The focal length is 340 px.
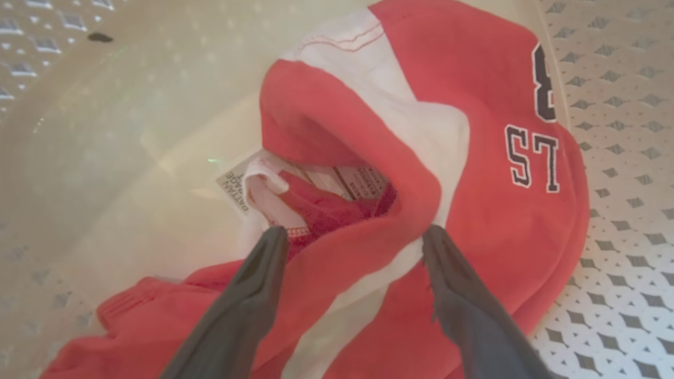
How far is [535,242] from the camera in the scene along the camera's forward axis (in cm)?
13.4

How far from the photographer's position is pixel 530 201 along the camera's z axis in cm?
13.3

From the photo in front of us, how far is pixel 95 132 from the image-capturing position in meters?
0.140

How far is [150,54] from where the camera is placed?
13.5 centimetres

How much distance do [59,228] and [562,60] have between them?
0.750 ft

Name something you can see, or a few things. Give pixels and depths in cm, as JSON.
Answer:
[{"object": "garment", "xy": [501, 231], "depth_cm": 13.3}, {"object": "paper label", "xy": [236, 189], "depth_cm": 16.1}]

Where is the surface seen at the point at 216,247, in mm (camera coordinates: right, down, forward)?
(-57, 28, 166)

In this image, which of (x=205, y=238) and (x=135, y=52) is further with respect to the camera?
(x=205, y=238)

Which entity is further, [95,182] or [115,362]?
[95,182]

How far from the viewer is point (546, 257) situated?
0.444ft

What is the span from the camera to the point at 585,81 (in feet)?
0.473

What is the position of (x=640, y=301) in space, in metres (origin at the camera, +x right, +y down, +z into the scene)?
(0.131, 0.049, 0.133)

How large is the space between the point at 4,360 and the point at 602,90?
25.8 centimetres

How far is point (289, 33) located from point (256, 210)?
0.257ft

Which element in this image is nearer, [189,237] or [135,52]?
[135,52]

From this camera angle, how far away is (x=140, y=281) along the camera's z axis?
0.532ft

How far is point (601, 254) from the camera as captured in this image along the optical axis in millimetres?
153

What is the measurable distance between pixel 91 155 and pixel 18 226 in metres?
0.036
